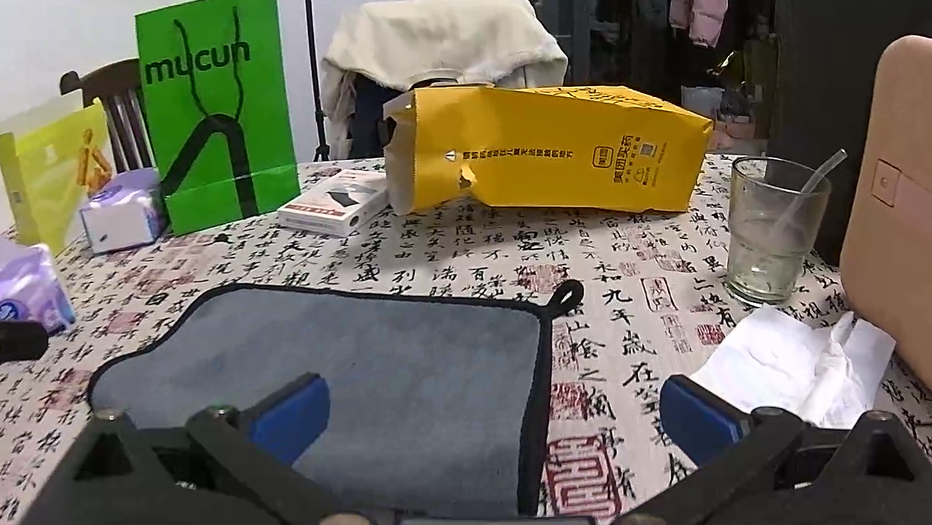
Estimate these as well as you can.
Would a robot that picked up the tan case at pixel (929, 242) and carried it to the calligraphy-print cloth at pixel (656, 310) need to move it farther from the camera or closer to the camera?
Farther.
Toward the tan case at pixel (929, 242): must the calligraphy-print cloth at pixel (656, 310) shift left or right in the frame?
Right.
In the displayed image, does the yellow bag at pixel (554, 146) lie down or up relative to the calligraphy-print cloth at pixel (656, 310)?
Up.
